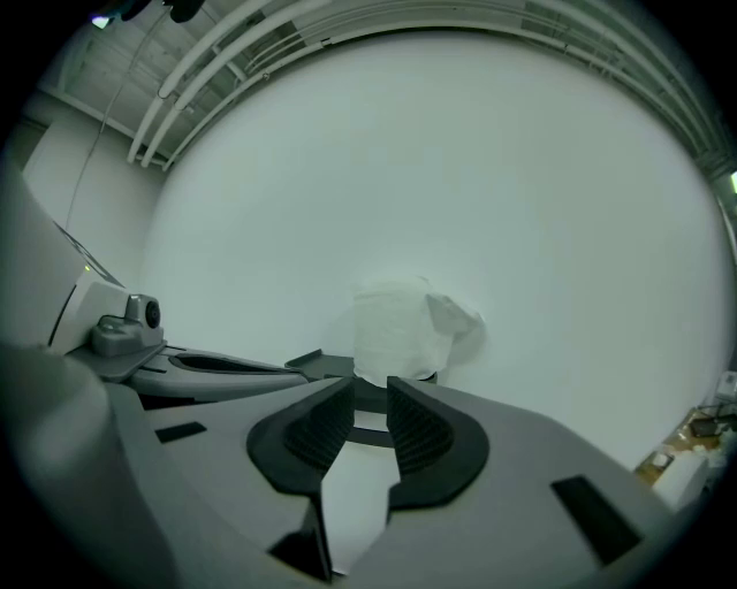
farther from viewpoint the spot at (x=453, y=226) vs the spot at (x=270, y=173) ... the spot at (x=270, y=173)
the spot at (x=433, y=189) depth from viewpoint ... 25.8 centimeters
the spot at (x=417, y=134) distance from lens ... 27.8 centimeters
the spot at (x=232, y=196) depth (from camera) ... 40.8 centimeters
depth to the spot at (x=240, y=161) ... 43.4 centimeters
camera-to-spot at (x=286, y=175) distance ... 35.0 centimeters
